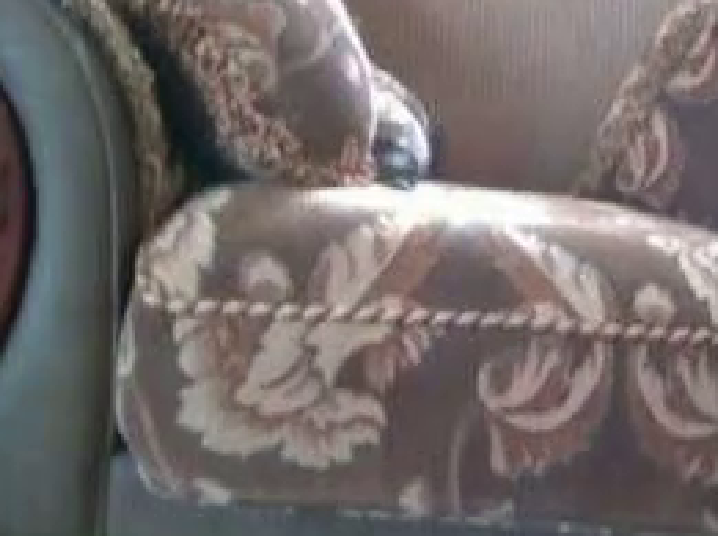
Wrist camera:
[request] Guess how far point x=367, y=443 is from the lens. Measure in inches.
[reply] Close to 33.5 in.
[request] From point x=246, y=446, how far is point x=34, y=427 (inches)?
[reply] Close to 8.6 in.
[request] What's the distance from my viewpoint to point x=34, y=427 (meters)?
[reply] I'd say 0.923 m.
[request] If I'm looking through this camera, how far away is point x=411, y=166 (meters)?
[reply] It's roughly 1.337 m from the lens.
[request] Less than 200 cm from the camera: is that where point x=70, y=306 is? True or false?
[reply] True.
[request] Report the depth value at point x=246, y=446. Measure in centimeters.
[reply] 84.9 cm from the camera.
